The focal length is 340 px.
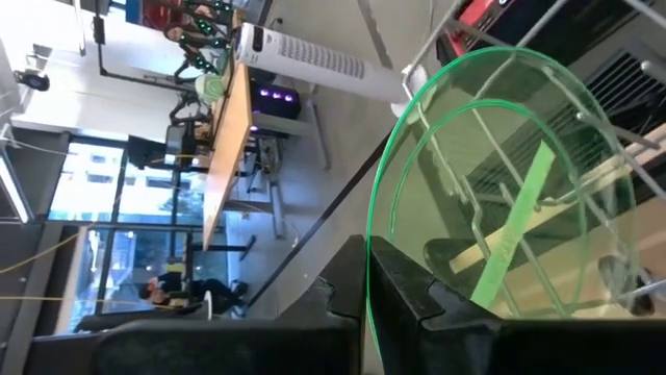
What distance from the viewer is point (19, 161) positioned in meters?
4.03

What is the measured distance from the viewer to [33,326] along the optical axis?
355.4cm

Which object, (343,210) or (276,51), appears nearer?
(276,51)

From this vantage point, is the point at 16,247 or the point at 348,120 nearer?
the point at 348,120

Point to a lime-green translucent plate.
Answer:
(500, 198)

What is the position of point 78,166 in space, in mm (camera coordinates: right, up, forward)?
(-3272, 311, 4239)

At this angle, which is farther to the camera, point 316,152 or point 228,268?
point 228,268

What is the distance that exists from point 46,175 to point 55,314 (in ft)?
5.46

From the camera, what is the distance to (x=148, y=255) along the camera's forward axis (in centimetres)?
401.4

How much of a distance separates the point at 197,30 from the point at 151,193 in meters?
2.23

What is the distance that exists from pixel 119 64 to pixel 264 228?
2.64 metres

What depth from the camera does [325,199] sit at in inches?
102.76

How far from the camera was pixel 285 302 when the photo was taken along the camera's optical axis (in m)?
3.16

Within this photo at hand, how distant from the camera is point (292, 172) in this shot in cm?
327.9

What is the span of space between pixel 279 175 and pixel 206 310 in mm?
1496

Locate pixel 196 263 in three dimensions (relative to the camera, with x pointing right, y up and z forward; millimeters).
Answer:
(-1705, -881, 4095)

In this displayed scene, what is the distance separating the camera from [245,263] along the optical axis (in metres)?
4.59

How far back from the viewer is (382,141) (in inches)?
78.90
